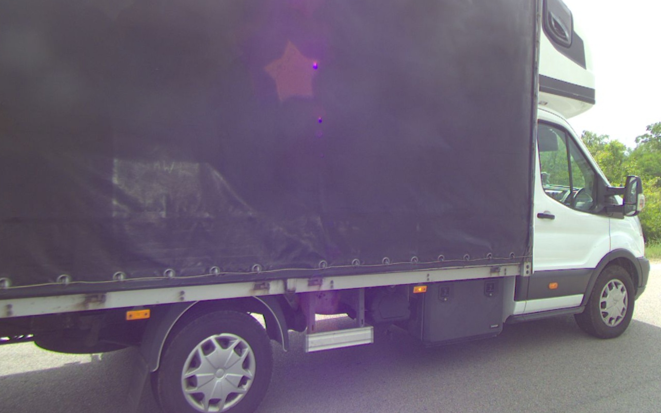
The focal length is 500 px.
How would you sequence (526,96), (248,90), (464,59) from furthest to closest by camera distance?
(526,96), (464,59), (248,90)

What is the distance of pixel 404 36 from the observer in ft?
10.5

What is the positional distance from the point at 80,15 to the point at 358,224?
1.86 m

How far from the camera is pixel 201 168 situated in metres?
2.64

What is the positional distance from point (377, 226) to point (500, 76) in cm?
161

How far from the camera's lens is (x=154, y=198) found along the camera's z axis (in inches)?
99.3

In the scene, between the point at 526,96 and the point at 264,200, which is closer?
the point at 264,200

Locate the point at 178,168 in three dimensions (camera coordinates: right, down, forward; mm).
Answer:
(-788, -192, 2594)

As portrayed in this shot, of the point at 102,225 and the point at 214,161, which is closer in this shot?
the point at 102,225

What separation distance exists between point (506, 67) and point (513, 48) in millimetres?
169

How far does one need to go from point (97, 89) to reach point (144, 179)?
458mm

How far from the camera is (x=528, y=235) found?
4316mm

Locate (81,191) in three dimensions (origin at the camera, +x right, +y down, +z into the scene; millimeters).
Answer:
(-1170, -67, 2356)

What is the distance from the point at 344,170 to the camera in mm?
3095

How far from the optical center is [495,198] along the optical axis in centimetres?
408

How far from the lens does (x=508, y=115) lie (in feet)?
13.9

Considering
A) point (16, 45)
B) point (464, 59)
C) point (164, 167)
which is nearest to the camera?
point (16, 45)

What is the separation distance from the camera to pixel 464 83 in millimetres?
3464

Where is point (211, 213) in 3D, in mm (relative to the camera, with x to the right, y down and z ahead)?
(-638, 33, 2695)

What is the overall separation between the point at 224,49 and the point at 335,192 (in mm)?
1040

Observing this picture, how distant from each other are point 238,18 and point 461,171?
1827 millimetres

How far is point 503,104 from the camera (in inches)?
163

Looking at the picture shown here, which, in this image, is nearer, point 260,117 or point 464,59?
point 260,117
